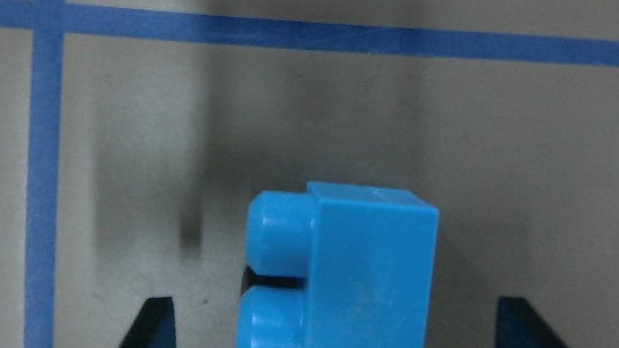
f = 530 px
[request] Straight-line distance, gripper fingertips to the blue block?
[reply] Approximately 2.0 cm.
